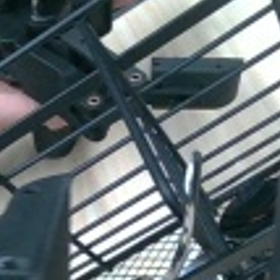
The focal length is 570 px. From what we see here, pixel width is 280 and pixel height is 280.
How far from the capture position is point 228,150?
30.3 centimetres

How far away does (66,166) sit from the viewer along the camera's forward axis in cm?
34.8

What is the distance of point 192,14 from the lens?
0.179 metres

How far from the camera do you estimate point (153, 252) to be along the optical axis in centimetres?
28.9

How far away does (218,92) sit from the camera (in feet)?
0.831

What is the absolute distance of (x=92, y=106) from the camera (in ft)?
0.779

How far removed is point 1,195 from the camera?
35.4cm
